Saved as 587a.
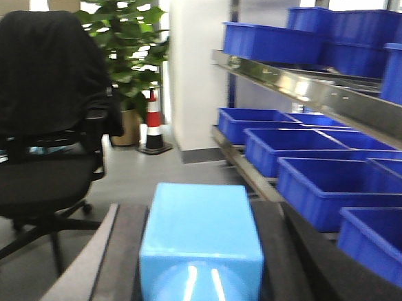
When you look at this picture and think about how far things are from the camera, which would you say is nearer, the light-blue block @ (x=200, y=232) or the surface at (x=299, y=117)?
The light-blue block @ (x=200, y=232)
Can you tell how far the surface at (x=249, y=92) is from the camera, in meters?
2.41 metres
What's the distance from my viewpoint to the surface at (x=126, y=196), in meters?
2.13 metres
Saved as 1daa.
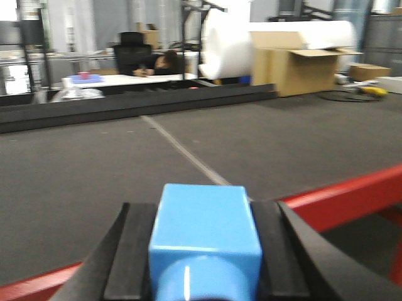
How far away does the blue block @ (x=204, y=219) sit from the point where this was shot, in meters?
0.09 metres
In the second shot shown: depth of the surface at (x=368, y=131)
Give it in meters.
1.12 metres
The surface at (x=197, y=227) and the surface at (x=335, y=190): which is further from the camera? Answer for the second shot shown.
The surface at (x=335, y=190)
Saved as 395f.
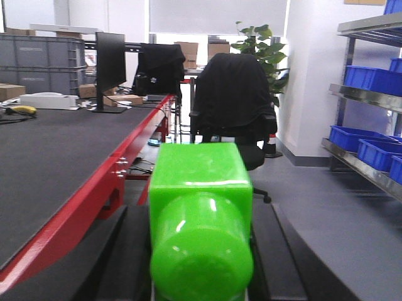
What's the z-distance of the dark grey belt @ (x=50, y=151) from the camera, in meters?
1.13 metres
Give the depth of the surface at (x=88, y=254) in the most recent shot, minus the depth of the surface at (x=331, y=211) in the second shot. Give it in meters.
-0.64 metres
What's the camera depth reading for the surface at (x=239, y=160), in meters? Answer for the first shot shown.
1.88 metres
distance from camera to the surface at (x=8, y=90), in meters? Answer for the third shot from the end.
1.59 metres
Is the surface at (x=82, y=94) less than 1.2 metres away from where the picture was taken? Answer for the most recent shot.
Nope
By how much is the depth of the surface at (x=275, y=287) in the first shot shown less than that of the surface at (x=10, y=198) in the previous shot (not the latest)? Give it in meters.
0.65 metres
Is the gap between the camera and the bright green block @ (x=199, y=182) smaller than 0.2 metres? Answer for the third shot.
Yep
